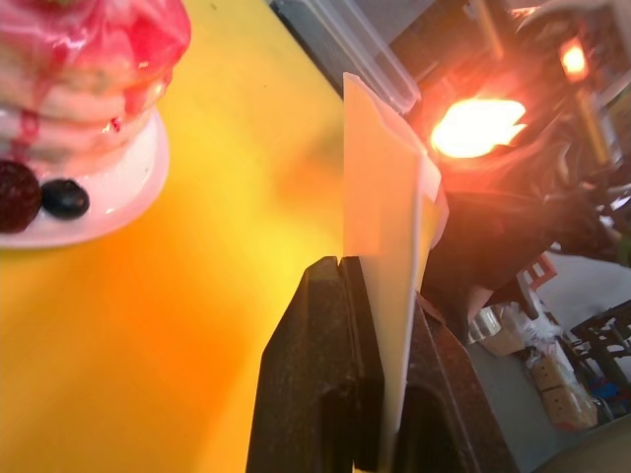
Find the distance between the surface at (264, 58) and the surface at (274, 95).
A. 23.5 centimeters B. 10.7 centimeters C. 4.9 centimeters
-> C. 4.9 centimeters
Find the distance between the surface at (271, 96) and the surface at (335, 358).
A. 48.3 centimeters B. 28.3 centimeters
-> B. 28.3 centimeters
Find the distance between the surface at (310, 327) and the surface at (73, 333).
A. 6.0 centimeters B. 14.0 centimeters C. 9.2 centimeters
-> C. 9.2 centimeters
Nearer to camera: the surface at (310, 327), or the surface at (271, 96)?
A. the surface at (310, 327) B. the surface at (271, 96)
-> A. the surface at (310, 327)
